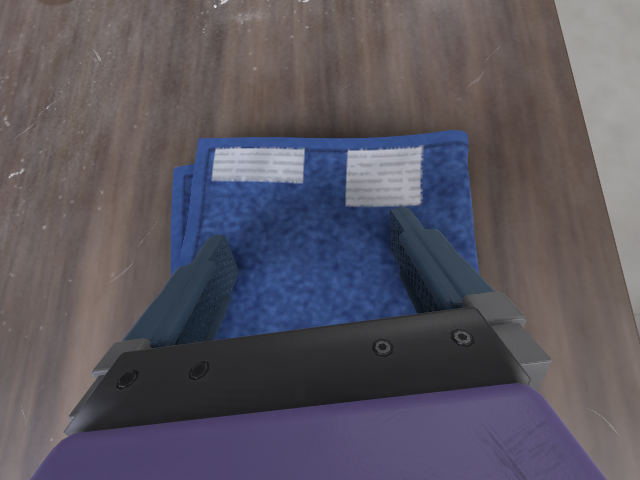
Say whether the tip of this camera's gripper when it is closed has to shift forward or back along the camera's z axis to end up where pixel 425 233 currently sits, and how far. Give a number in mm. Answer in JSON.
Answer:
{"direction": "back", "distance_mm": 39}

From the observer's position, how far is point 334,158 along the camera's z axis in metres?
0.169

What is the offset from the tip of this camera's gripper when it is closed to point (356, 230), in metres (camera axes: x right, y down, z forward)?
(0.029, -0.007, 0.007)

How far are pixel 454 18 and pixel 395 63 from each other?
0.205 feet

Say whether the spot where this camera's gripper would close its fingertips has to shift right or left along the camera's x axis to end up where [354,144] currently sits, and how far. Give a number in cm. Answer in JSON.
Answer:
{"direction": "right", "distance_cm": 2.9}

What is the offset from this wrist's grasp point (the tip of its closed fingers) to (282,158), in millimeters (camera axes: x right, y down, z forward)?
(-19, -56, 18)

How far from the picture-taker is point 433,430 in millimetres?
43

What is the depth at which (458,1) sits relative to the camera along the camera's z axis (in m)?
0.211

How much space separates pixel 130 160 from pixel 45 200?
75 millimetres

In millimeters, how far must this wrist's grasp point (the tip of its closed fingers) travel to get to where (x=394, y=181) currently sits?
66

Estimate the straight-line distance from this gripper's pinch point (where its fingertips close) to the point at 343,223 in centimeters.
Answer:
2.5

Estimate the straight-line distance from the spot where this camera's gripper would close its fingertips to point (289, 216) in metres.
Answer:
0.025

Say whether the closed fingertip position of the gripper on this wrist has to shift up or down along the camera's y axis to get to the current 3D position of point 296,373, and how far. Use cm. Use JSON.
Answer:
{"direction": "down", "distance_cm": 2.8}

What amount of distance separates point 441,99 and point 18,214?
34.5 cm

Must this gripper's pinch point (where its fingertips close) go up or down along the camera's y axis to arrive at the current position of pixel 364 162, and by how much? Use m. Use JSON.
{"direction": "up", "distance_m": 0.052}

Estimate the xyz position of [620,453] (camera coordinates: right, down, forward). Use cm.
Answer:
(16.7, 11.8, 14.3)

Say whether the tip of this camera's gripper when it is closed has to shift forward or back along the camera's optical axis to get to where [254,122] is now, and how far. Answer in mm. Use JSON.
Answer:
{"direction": "forward", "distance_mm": 51}

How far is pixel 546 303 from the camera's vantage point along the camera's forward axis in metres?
0.161

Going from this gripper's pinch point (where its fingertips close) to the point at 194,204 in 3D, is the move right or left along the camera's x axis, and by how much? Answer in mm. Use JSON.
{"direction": "left", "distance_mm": 77}

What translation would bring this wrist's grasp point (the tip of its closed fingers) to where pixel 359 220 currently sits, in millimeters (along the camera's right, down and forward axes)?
(31, -14, 8)
